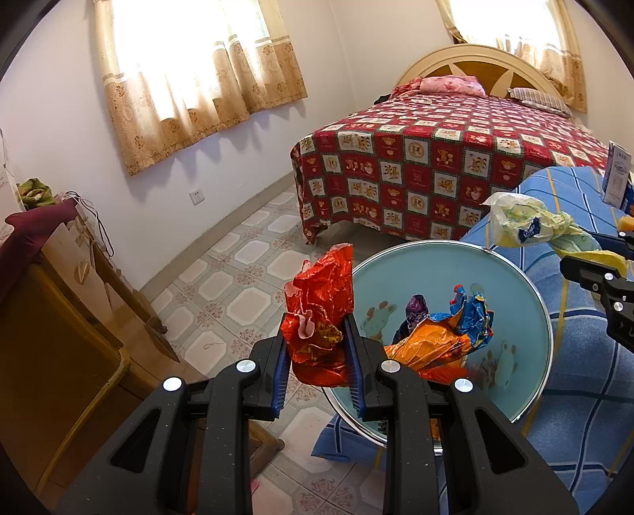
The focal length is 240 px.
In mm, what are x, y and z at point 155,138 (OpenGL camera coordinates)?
(-873, 660, -979)

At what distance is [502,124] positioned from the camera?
629 mm

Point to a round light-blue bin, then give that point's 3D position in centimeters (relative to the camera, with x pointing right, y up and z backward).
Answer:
(526,293), at (20.7, -3.2, -17.4)

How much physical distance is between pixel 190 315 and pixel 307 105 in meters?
1.929

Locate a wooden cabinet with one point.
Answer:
(59, 317)

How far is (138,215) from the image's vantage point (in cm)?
109.4

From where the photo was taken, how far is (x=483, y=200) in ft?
2.035

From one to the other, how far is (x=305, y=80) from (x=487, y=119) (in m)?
1.670

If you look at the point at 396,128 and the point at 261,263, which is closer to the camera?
the point at 396,128

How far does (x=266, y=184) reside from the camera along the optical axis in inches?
71.49

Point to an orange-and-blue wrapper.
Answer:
[443,336]

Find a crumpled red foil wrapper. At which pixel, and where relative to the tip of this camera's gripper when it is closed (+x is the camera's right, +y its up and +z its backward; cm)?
(321, 313), offset (0.2, 1.4, 3.7)

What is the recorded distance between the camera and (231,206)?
5.316ft

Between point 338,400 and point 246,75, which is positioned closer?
point 338,400

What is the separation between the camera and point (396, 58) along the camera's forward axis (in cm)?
178.6

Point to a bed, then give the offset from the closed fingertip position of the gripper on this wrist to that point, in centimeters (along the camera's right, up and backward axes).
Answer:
(436, 158), offset (36.5, 34.8, -51.1)

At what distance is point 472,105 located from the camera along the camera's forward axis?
3.364ft

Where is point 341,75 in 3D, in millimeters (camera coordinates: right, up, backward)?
(259, 1995, -2074)

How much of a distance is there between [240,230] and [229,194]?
0.879 feet

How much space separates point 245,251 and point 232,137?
2.627 feet

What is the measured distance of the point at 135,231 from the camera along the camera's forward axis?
110.1 cm

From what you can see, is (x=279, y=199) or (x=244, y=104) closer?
(x=244, y=104)
